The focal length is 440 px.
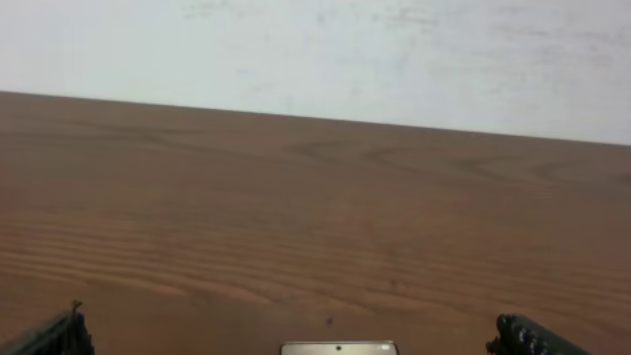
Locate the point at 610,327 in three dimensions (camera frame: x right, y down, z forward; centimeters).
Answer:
(21.7, 11.1, 32.3)

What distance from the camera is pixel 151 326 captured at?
289mm

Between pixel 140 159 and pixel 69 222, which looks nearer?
pixel 69 222

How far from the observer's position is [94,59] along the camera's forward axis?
1.894 ft

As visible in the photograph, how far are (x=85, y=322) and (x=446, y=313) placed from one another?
0.252 metres

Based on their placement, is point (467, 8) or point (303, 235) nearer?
point (303, 235)

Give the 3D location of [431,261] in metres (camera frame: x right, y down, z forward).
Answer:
(0.097, 0.071, 0.370)

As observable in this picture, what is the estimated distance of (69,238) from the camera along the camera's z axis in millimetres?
354

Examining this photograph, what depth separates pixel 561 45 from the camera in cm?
55.8

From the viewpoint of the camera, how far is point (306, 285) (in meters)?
0.333

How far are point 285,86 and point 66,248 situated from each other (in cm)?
34.3

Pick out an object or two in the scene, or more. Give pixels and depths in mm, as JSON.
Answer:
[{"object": "white wall", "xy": [341, 22], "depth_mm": 546}]

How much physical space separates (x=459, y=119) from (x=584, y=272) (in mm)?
287

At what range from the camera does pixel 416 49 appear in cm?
56.2

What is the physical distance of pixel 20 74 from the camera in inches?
23.23

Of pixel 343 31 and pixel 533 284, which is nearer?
pixel 533 284

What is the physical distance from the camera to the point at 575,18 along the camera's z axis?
1.775ft

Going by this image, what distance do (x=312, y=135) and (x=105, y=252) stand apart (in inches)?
11.59
